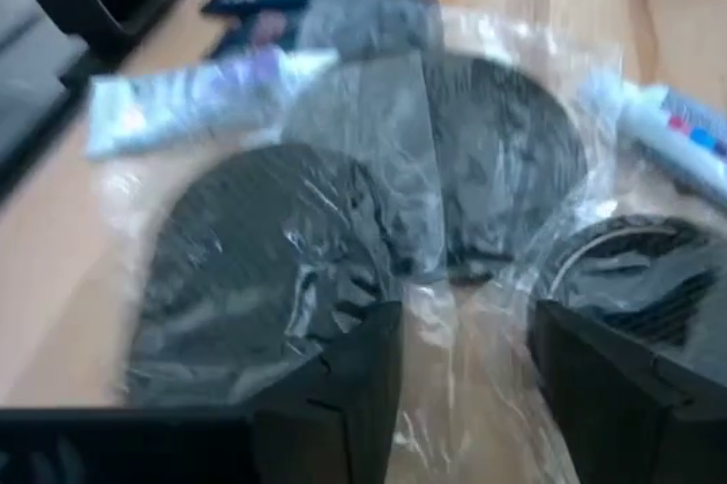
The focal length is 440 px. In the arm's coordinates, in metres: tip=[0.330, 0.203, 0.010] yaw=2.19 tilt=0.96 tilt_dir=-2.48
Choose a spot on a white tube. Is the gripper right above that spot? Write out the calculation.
White tube: at (196, 99)
Spot straight below the gripper: (467, 329)
Error right in the picture ≈ -0.093 m
Error up in the picture ≈ 0.086 m
Picture right, in the arm's axes = (cos(yaw), sin(yaw)) = (cos(2.19), sin(2.19)) = (-0.580, 0.814)
Picture up, in the arm's axes = (-sin(yaw), cos(yaw)) = (-0.814, -0.580)
Move = error right * picture right + error up * picture up = -0.093 * (-0.580, 0.814) + 0.086 * (-0.814, -0.580) = (-0.016, -0.126) m
Target = tip + move = (0.330, 0.203) + (-0.016, -0.126) = (0.314, 0.077) m
Distance to move = sqrt((-0.016)^2 + (-0.126)^2) = 0.127 m
Lined up (within 0.02 m)? 0.127 >= 0.02, so no
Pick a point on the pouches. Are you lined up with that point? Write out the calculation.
Pouches: at (437, 228)
Spot straight below the gripper: (467, 329)
Error right in the picture ≈ -0.006 m
Error up in the picture ≈ 0.025 m
Picture right, in the arm's axes = (cos(yaw), sin(yaw)) = (cos(2.19), sin(2.19)) = (-0.580, 0.814)
Picture up, in the arm's axes = (-sin(yaw), cos(yaw)) = (-0.814, -0.580)
Move = error right * picture right + error up * picture up = -0.006 * (-0.580, 0.814) + 0.025 * (-0.814, -0.580) = (-0.017, -0.019) m
Target = tip + move = (0.330, 0.203) + (-0.017, -0.019) = (0.313, 0.184) m
Distance to move = sqrt((-0.017)^2 + (-0.019)^2) = 0.025 m
Lined up (within 0.02 m)? 0.025 >= 0.02, so no
